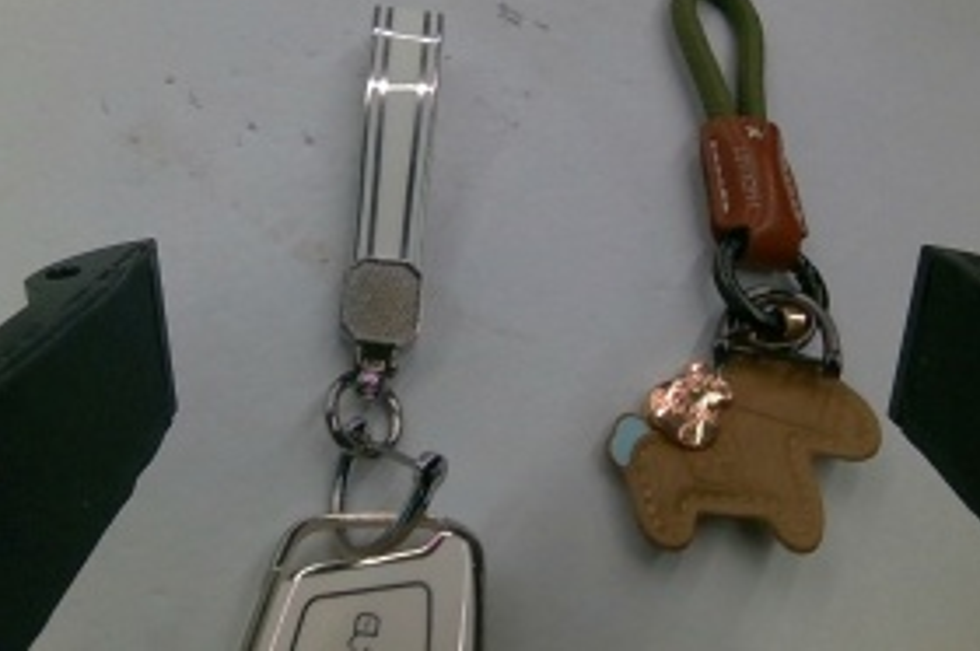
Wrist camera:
- Suppose the copper-coloured charm at pixel (x=687, y=397) is rotated so it points at the keychain at pixel (x=376, y=572). Does it then point right or left in the camera's view? Return JSON.
- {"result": "left"}
- To approach the copper-coloured charm at pixel (x=687, y=397) from the side facing the keychain at pixel (x=376, y=572), do I come in from the left or right, in the camera view? Return JSON.
- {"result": "left"}
- In a NumPy image array indexed as img[row, col] with row 0 at the top, is the row index of the keychain at pixel (x=376, y=572) larger than that of the copper-coloured charm at pixel (x=687, y=397)? Return JSON.
- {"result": "yes"}
